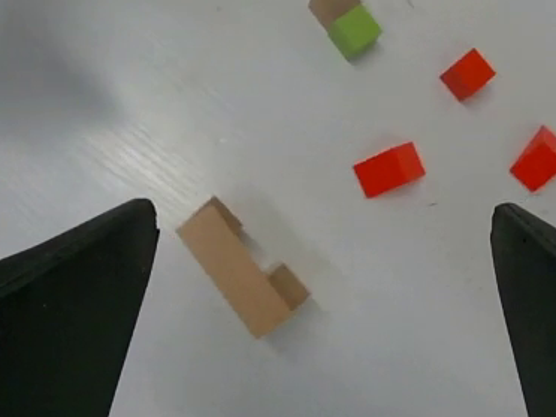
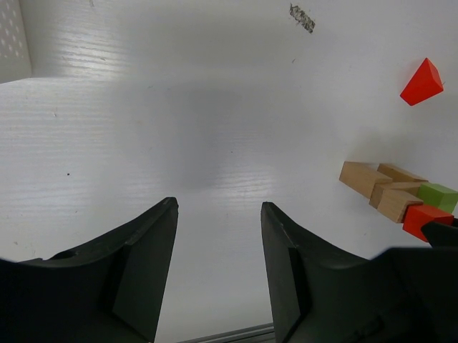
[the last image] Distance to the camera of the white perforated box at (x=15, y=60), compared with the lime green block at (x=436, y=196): closer.
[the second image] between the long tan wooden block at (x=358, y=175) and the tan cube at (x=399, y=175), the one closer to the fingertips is the long tan wooden block.
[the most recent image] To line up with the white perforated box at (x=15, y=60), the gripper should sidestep left.
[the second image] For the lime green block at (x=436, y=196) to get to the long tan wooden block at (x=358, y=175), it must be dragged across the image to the left.
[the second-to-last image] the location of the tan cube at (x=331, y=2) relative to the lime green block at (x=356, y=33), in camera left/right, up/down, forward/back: 0.02 meters to the left, 0.02 meters up and 0.00 meters forward
